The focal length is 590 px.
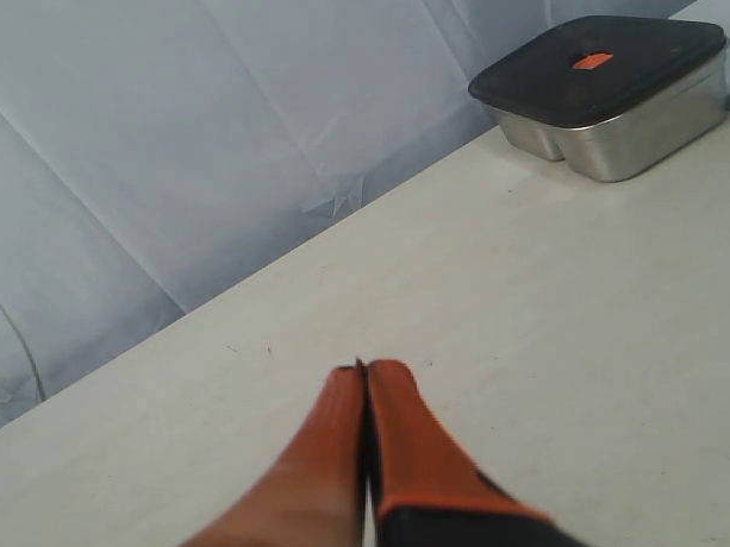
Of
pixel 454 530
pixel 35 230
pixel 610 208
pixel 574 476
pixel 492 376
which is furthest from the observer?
pixel 35 230

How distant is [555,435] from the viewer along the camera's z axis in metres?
0.33

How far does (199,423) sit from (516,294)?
0.28 meters

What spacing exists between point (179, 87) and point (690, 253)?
520mm

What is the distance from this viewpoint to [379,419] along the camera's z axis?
9.5 centimetres

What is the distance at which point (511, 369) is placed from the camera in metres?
0.38

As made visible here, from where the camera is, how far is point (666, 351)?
336mm

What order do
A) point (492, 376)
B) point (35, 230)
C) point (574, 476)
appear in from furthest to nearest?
1. point (35, 230)
2. point (492, 376)
3. point (574, 476)

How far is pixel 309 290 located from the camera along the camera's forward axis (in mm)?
582

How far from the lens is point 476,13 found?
26.39 inches

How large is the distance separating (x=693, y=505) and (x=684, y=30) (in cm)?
39.6

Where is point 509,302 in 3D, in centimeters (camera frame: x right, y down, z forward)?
(10.5, 2.1, 42.8)

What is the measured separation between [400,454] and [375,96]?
649mm

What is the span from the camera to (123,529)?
0.43 metres

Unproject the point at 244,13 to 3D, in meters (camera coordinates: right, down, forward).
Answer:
(-0.127, -0.275, 0.614)

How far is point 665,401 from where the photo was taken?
0.31m

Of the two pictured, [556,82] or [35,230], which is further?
[35,230]

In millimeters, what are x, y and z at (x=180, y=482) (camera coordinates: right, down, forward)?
(-137, 155, 446)

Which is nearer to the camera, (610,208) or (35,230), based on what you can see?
(610,208)

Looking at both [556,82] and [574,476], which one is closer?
[574,476]

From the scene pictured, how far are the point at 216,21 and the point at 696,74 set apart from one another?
45.5 centimetres

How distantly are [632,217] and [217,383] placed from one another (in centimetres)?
37.1

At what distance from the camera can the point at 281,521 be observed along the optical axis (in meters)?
0.07
